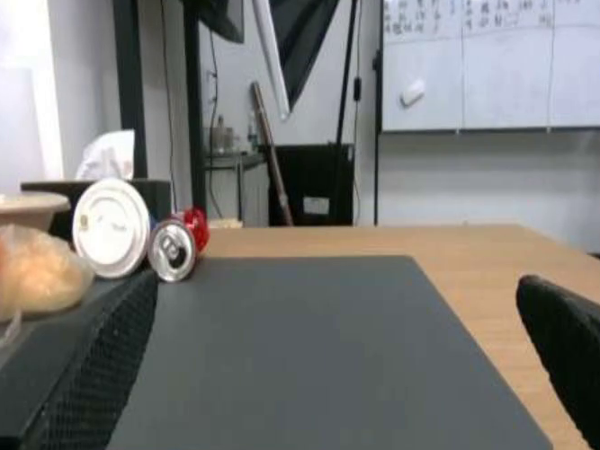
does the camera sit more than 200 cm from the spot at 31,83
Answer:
no
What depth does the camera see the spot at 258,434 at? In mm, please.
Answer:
That's 225 mm.
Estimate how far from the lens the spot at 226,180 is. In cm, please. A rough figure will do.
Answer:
The camera is 194 cm from the spot at 226,180.
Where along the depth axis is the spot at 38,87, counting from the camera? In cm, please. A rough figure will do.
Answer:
About 80 cm from the camera.
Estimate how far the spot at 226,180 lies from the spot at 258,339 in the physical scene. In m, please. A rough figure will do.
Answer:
I get 1.64 m.
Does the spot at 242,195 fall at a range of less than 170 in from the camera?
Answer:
yes
